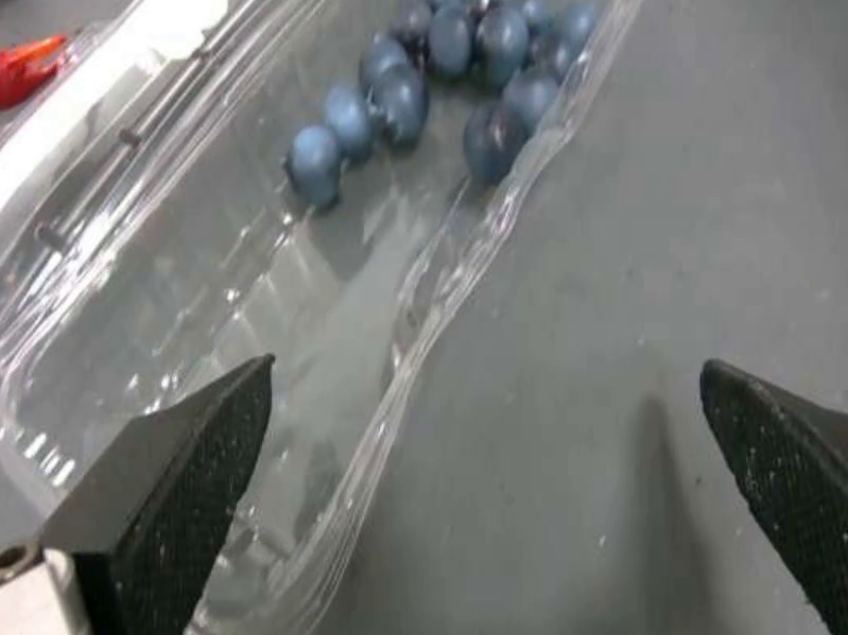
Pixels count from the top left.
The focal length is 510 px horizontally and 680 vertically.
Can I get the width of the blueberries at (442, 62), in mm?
16 mm.
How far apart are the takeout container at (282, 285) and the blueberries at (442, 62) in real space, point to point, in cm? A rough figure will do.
9 cm.
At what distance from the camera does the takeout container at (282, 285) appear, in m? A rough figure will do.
0.17 m.
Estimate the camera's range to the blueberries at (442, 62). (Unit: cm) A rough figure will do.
19 cm.
